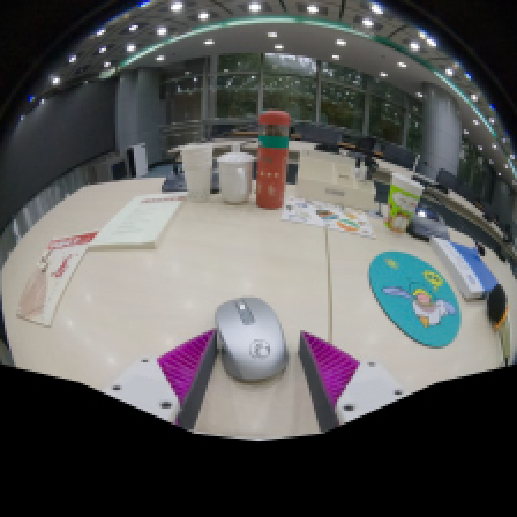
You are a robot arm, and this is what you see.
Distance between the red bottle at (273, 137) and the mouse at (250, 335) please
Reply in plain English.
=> I'd say 368 millimeters.
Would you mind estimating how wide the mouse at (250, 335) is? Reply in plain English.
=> Close to 53 millimeters.
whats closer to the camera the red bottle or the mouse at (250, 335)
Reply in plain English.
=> The mouse is the nearer one.
